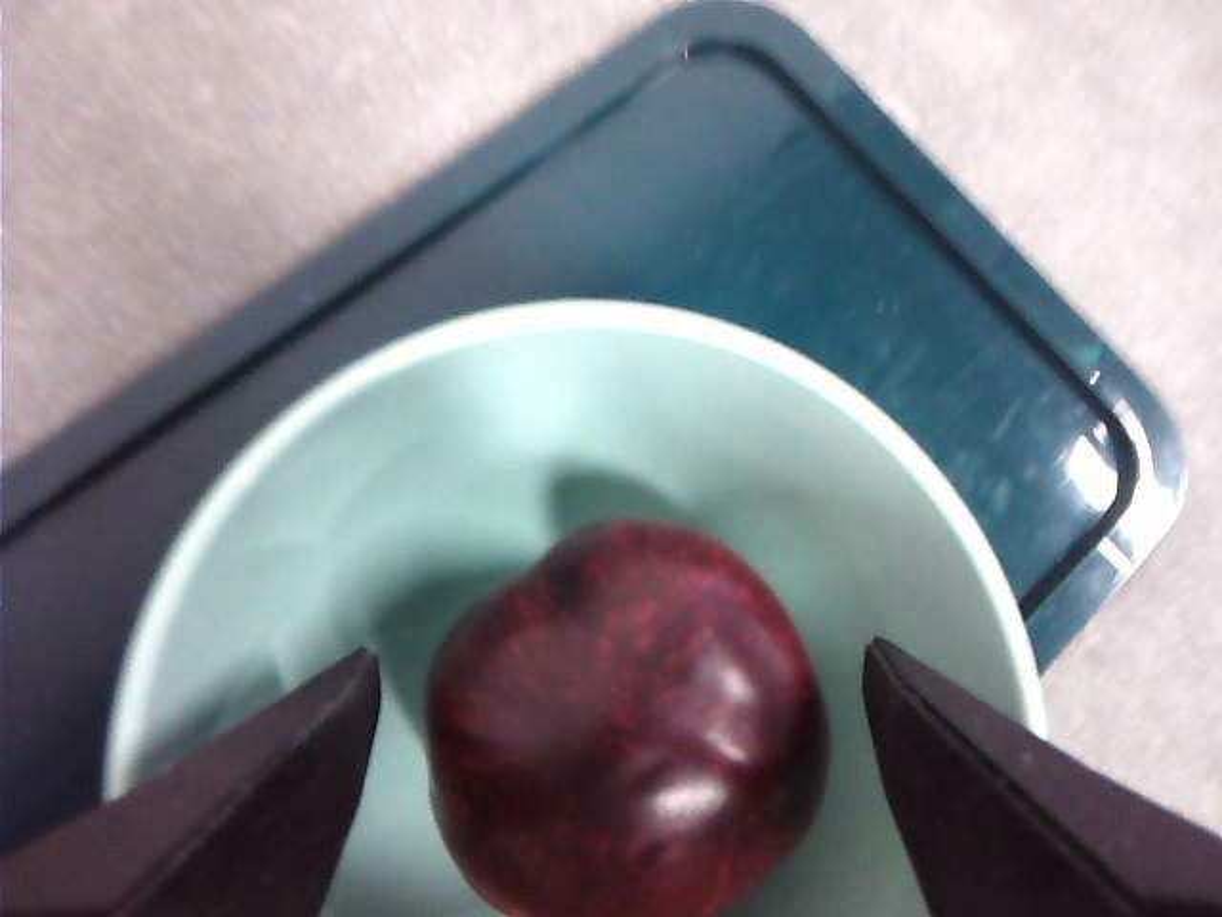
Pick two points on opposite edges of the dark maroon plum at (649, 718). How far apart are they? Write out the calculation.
Physical span ≈ 5.6 cm
Edge pixels: (428, 718), (823, 718)
Apparent span = 823 − 428 = 395 px
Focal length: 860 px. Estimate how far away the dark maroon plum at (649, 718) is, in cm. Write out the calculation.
Depth = focal length × physical span / apparent span = 860 × 5.6 / 395 = 12.2 cm
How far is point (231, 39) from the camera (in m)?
0.193
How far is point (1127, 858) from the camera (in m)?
0.071
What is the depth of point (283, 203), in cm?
18.6
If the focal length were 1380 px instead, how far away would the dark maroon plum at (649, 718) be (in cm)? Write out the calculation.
Depth = focal length × physical span / apparent span = 1380 × 5.6 / 395 = 19.6 cm
